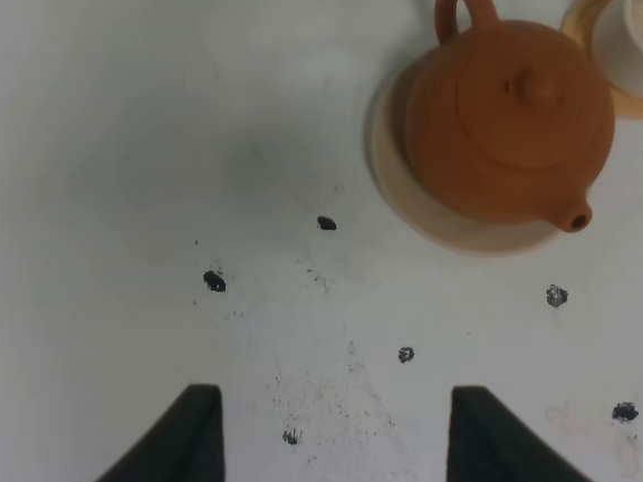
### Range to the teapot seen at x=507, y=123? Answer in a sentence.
The teapot seen at x=507, y=123 has a depth from the camera of 26.8 centimetres.

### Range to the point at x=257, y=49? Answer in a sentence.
The point at x=257, y=49 has a depth from the camera of 34.8 centimetres.

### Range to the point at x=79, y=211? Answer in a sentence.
The point at x=79, y=211 has a depth from the camera of 32.2 centimetres.

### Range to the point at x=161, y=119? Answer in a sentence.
The point at x=161, y=119 has a depth from the camera of 33.5 centimetres.

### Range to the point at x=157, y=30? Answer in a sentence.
The point at x=157, y=30 has a depth from the camera of 34.5 centimetres.

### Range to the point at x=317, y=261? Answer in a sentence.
The point at x=317, y=261 has a depth from the camera of 32.6 centimetres.

